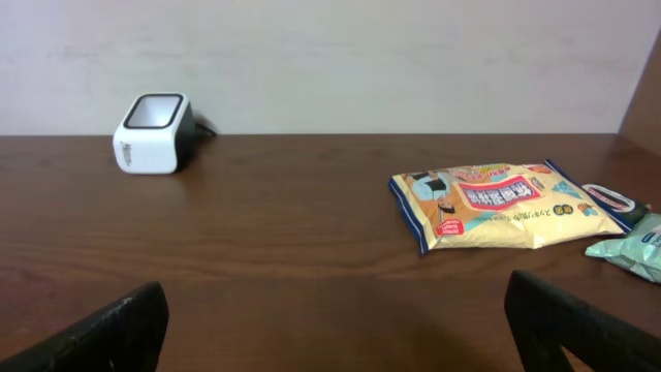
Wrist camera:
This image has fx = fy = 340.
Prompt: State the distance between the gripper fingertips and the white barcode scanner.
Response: 44.4 centimeters.

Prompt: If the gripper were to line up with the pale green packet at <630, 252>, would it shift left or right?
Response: Right.

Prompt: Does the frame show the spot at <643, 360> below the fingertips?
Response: Yes.

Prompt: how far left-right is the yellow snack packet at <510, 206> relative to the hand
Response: Right 19.8 centimeters.

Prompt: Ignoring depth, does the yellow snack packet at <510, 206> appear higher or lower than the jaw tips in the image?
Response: Higher.

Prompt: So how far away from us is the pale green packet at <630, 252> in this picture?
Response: 31.8 centimeters.

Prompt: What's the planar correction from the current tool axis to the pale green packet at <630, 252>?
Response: Right 29.0 centimeters and down 12.0 centimeters.

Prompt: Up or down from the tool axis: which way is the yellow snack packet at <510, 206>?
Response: Down.

